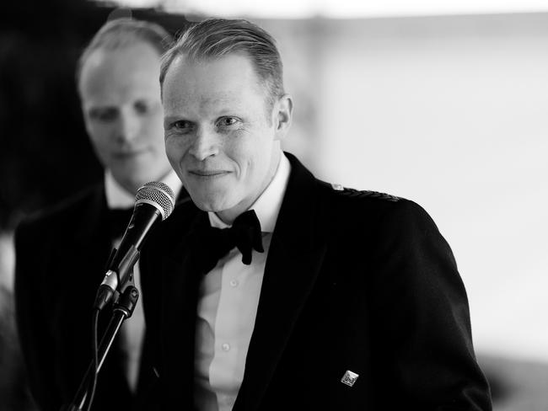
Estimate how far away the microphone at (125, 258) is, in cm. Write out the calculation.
Edge pixels: (153, 181), (102, 309)
Actual size parallel to the image plane ≈ 16.4 cm
Apparent size = √((153 − 102)² + (309 − 181)²) = 138 px
Focal length ≈ 2700 px
Distance = focal length × actual size / apparent size = 2700 × 16.4 / 138 = 320.9 cm
